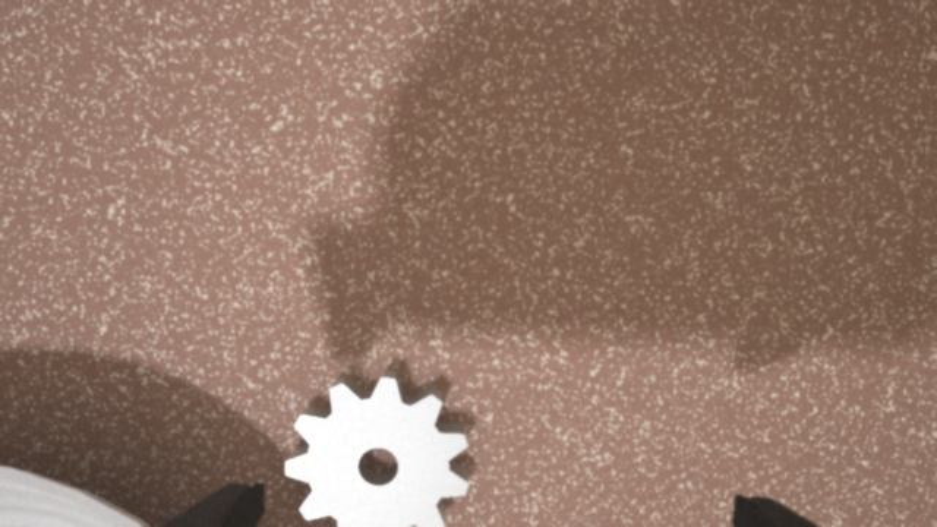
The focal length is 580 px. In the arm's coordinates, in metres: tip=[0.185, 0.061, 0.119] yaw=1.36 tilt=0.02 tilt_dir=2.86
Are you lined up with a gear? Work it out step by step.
Gear: at (384, 428)
Going straight down, the gripper lands at: (490, 422)
Error right in the image ~ -0.030 m
Error up in the image ~ 0.001 m
Image right, in the arm's axes = (cos(yaw), sin(yaw)) = (cos(1.36), sin(1.36)) = (0.209, 0.978)
Image up, in the arm's axes = (-sin(yaw), cos(yaw)) = (-0.978, 0.209)
Move = error right * image right + error up * image up = -0.030 * (0.209, 0.978) + 0.001 * (-0.978, 0.209) = (-0.007, -0.029) m
Goal = tip + move = (0.185, 0.061) + (-0.007, -0.029) = (0.178, 0.032) m
Distance to move = sqrt((-0.007)**2 + (-0.029)**2) = 0.030 m
Lined up (within 0.02 m)? 0.030 >= 0.02, so no
